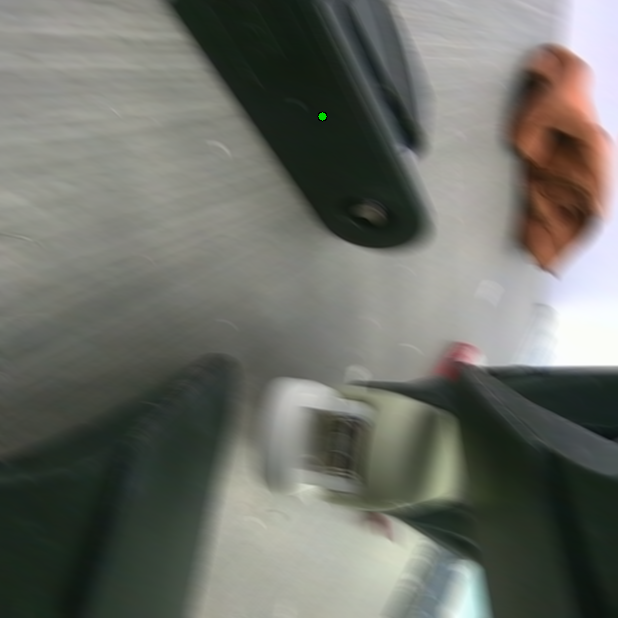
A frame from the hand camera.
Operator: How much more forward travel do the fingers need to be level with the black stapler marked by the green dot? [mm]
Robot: 54
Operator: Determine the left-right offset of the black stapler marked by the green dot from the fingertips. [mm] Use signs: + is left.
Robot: +5
